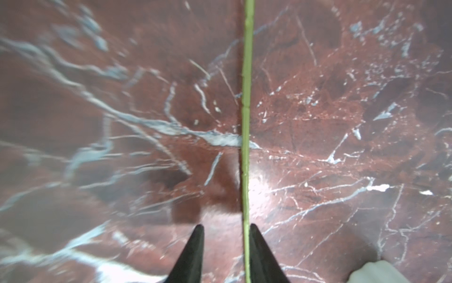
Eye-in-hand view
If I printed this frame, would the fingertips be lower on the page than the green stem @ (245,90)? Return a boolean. True
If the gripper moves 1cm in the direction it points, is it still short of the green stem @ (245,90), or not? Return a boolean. True
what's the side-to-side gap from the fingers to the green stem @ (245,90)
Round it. 0.01m to the right
